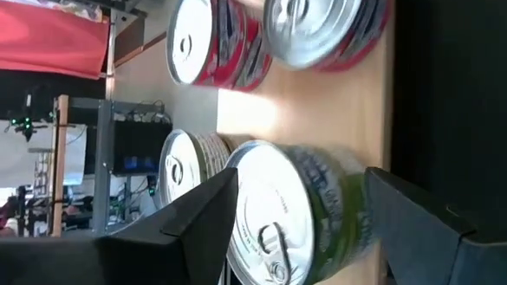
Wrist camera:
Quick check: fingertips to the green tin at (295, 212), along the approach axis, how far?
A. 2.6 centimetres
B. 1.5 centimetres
B
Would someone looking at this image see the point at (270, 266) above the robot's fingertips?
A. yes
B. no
B
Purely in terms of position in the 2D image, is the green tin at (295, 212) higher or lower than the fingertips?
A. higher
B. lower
B
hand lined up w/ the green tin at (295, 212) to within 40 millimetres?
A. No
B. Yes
B
